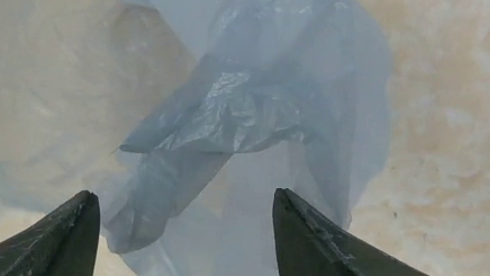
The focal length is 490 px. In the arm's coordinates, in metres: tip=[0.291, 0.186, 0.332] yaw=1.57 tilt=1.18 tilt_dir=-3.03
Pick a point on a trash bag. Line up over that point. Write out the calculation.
Trash bag: at (139, 53)
Where the gripper would land: (284, 250)
Error right in the image ≈ -0.141 m
Error up in the image ≈ 0.207 m
Image right, in the arm's axes = (cos(yaw), sin(yaw)) = (cos(1.57), sin(1.57)) = (0.001, 1.000)
Image up, in the arm's axes = (-sin(yaw), cos(yaw)) = (-1.000, 0.001)
Move = error right × image right + error up × image up = -0.141 × (0.001, 1.000) + 0.207 × (-1.000, 0.001) = (-0.207, -0.141) m
Goal = tip + move = (0.291, 0.186) + (-0.207, -0.141) = (0.084, 0.045) m
Length of the move = √((-0.207)² + (-0.141)²) = 0.250 m
Lined up before the move (within 0.02 m)? 0.250 ≥ 0.02, so no
